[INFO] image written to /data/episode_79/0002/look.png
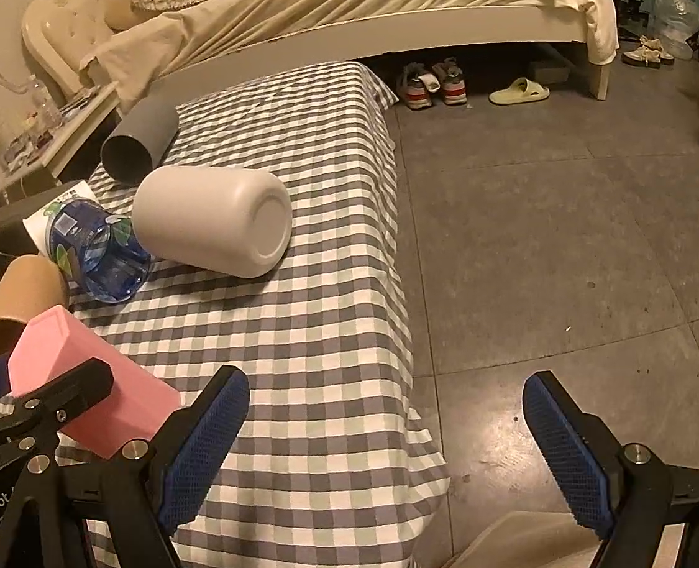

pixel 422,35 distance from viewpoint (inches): 39.1
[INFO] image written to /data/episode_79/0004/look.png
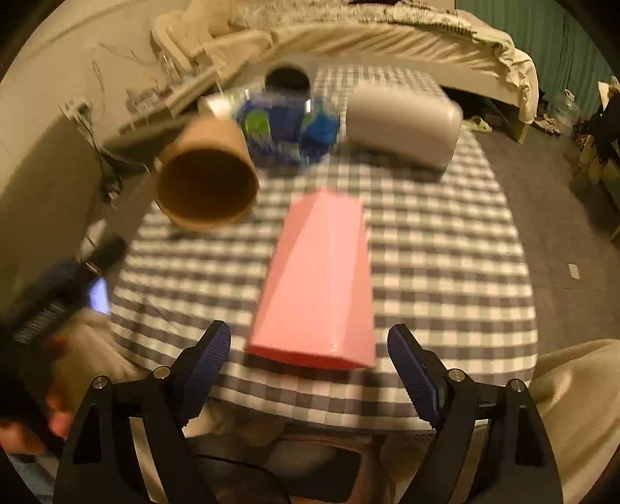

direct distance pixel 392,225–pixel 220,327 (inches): 5.6
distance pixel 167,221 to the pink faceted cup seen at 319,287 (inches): 8.0
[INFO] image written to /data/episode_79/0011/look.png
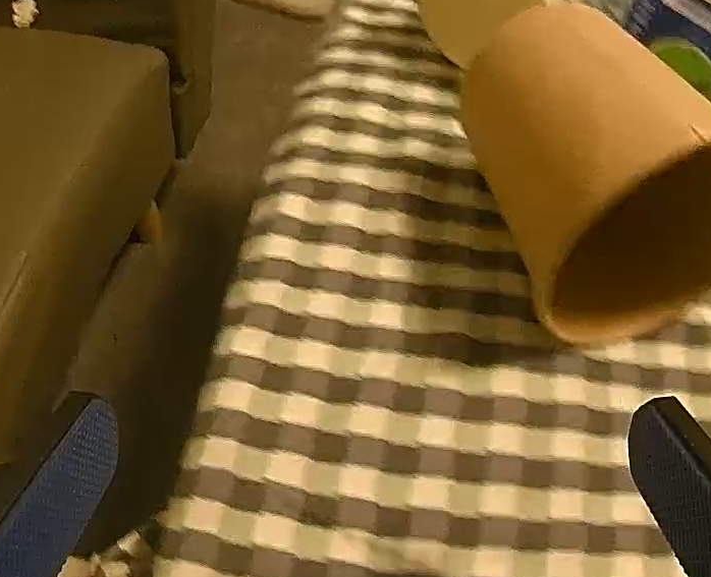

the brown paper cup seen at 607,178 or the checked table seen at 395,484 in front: brown paper cup
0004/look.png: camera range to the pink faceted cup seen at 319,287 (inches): 4.0
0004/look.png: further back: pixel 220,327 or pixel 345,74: pixel 345,74
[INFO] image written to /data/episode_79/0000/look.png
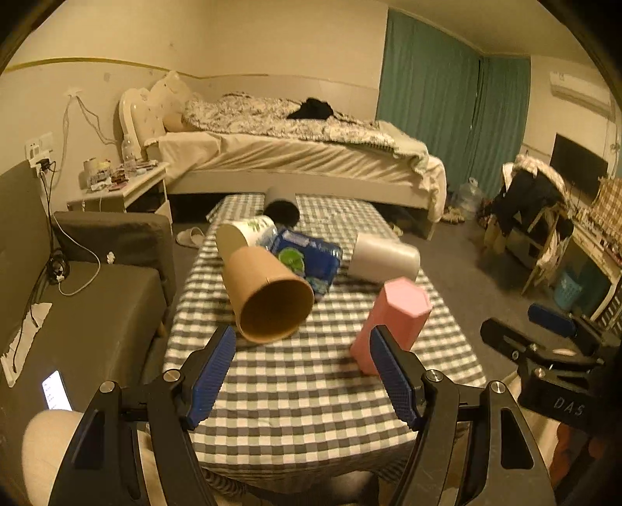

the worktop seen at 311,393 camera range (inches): 8.3
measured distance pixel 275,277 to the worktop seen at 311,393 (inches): 4.7
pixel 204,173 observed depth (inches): 46.8
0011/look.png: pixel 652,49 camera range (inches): 8.2
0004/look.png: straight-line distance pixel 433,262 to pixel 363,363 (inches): 3.8
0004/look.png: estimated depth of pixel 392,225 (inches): 6.9
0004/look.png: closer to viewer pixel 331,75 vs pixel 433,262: pixel 433,262
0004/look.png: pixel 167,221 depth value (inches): 8.7
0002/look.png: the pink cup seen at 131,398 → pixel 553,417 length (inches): 7.1
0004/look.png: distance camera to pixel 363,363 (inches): 3.9
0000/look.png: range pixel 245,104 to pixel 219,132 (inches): 23.3
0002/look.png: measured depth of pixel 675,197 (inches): 31.0
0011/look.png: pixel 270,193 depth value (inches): 8.9
